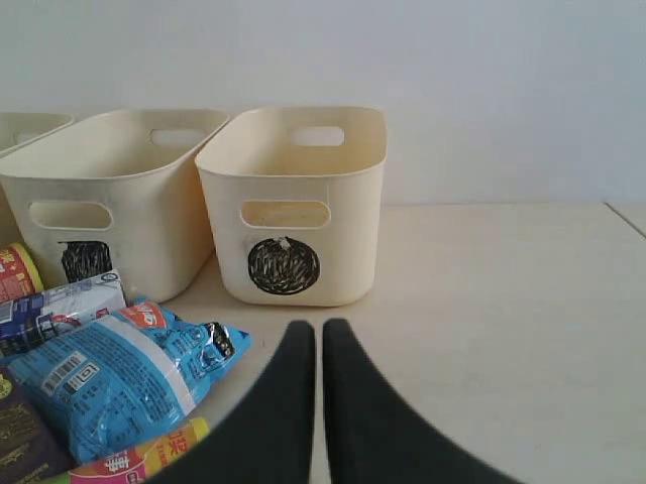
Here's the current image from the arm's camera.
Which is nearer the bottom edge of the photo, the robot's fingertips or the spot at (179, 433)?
the spot at (179, 433)
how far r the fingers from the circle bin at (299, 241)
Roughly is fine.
33 centimeters
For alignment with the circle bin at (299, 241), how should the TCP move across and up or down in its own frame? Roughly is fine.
2 centimeters to the left / 10 centimeters down
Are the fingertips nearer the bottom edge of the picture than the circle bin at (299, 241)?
yes
